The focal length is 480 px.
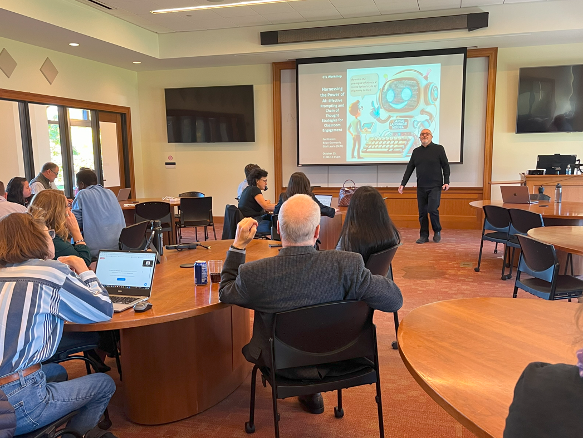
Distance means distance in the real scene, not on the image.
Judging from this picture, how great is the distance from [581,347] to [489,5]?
26.2ft

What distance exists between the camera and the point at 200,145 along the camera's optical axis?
10281 mm

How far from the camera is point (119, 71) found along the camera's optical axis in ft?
32.5

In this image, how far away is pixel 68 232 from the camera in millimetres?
3363

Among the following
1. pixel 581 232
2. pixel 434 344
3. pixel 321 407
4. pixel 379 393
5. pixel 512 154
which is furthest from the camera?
pixel 512 154

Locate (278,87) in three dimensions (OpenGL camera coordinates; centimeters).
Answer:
(-26, 259, -954)

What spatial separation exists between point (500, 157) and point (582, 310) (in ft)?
27.8

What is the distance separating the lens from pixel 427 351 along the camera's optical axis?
1.62m

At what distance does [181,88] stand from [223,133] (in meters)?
1.29

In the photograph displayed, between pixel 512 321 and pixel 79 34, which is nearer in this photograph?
pixel 512 321

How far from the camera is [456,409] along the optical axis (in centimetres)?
125

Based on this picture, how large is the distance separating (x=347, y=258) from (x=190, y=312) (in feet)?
2.56

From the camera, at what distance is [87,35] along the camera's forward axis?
729cm

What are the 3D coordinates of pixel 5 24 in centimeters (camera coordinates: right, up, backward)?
(-381, 258, -650)

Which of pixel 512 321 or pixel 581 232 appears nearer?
pixel 512 321

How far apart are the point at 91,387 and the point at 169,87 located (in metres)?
9.18

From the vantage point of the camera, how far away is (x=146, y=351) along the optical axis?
256cm

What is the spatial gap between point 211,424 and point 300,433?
501 mm

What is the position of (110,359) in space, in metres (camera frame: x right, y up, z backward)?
(-1.34, -1.04, -3.51)

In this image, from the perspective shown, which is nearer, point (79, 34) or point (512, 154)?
point (79, 34)

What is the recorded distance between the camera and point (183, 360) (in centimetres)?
260

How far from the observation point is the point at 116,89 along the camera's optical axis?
9776 millimetres

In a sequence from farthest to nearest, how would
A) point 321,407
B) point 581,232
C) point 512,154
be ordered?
1. point 512,154
2. point 581,232
3. point 321,407
